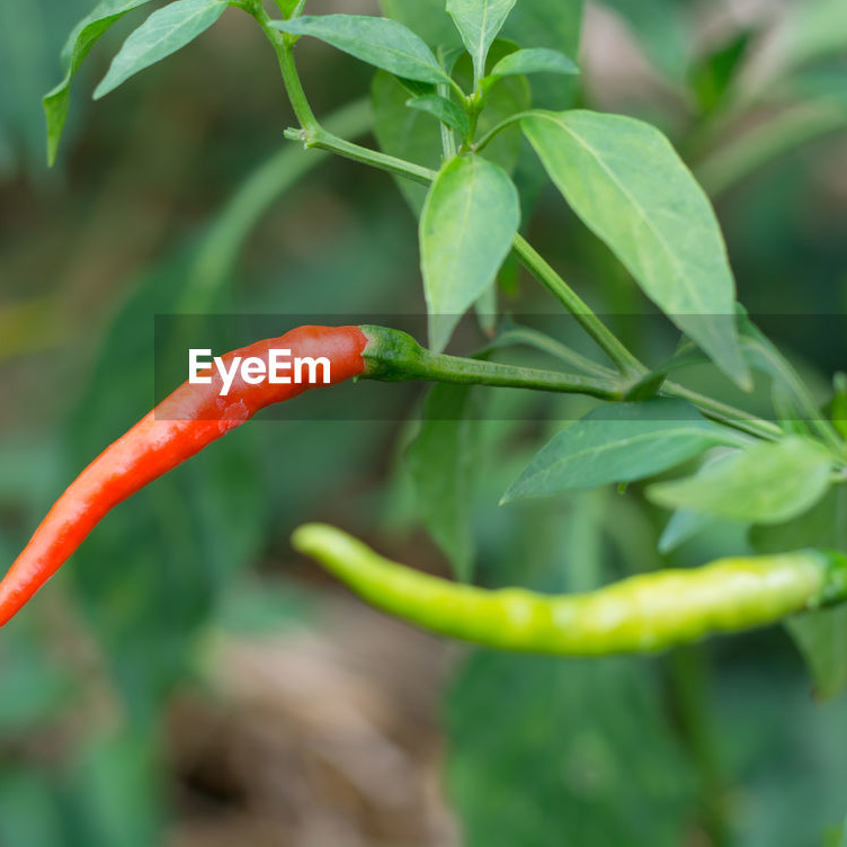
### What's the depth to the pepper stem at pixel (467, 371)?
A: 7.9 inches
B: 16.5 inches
A

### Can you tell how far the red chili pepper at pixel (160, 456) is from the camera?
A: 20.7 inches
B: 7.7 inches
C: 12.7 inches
B

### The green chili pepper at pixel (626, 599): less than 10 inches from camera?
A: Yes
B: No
A

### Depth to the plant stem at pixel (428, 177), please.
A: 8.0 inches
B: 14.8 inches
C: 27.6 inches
A

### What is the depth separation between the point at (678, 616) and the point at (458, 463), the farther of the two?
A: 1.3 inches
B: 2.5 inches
B

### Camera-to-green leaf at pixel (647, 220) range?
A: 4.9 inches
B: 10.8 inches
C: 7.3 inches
C

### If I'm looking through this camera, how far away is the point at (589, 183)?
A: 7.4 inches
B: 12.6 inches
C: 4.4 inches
A

